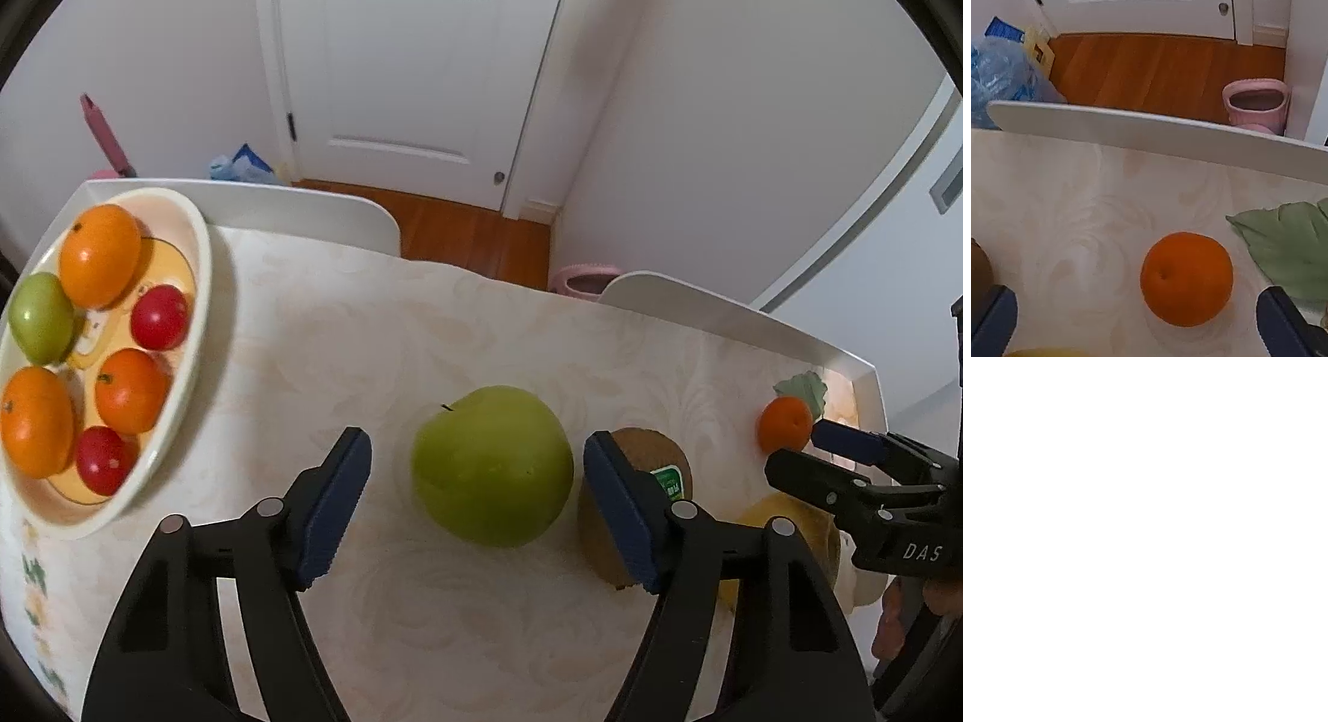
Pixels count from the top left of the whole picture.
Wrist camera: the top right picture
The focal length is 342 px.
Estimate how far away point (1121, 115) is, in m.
0.138
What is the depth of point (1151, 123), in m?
0.136
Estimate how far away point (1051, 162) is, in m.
0.180
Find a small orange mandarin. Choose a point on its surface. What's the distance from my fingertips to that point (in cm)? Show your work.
Where the fingertips would meet: at (1136, 293), depth ≈ 12.9 cm
Small orange mandarin: at (1187, 279), depth ≈ 11.6 cm
Ahead = object depth - fingertip depth = 11.6 - 12.9 = -1.3 cm
Right of the fingertips ≈ 1.7 cm
Down from the fingertips ≈ -0.8 cm
Total distance = sqrt(ahead^2 + right^2 + down^2) = sqrt((-1.3)^2 + 1.7^2 + (-0.8)^2) = 2.3 cm
